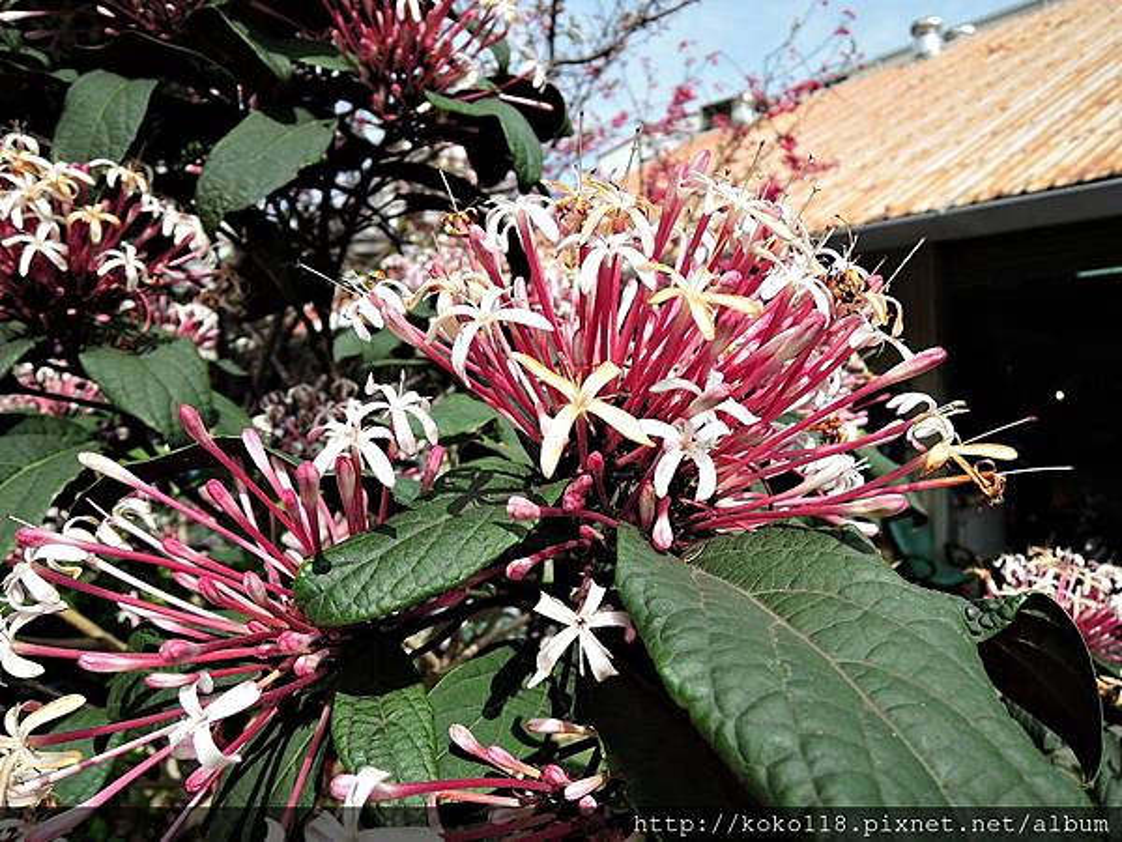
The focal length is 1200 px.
Say the depth of the white star-shaped flower @ (580, 408).
1. 30.4cm
2. 45.2cm
1.
Which lies at a shorter distance from the camera: the pink flower bud @ (911, 367) or the white petal @ (556, 438)?
1. the white petal
2. the pink flower bud
1.
depth of the green leaf @ (829, 676)
1. 26.5cm
2. 46.8cm
1.
How much is the distance from the spot at (767, 311) to the pink flower bud @ (911, 367)?
1. 17.1cm
2. 5.0cm
3. 9.2cm
2.
What depth does the camera see the spot at (1057, 648) at?
1. 99.2cm
2. 56.5cm
3. 32.2cm
4. 18.3cm
3.
Depth of the spot at (767, 311) from the viewer?
1. 8.7cm
2. 33.4cm
3. 65.4cm
4. 17.1cm
2.
Tell me how far into the scene the spot at (550, 502) sits, measured from the camera.
1. 7.5cm
2. 32.0cm
3. 3.6cm
4. 15.5cm
2.
For this image, determine the depth of the spot at (358, 668).
1. 65.9cm
2. 32.6cm
3. 133.3cm
2.
